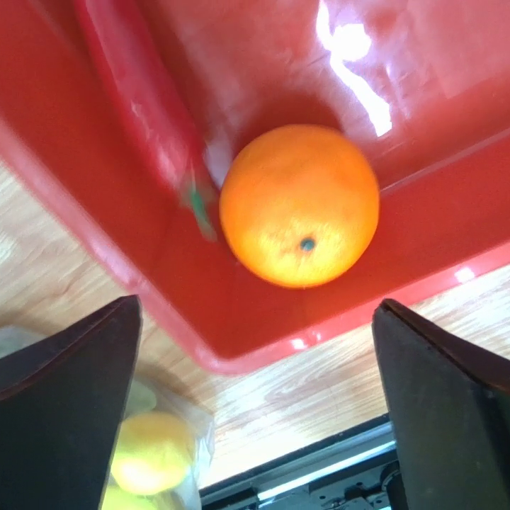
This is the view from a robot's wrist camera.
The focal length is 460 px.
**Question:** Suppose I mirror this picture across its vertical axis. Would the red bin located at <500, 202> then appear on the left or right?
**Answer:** Left

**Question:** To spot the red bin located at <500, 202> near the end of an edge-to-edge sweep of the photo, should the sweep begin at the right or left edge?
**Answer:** Left

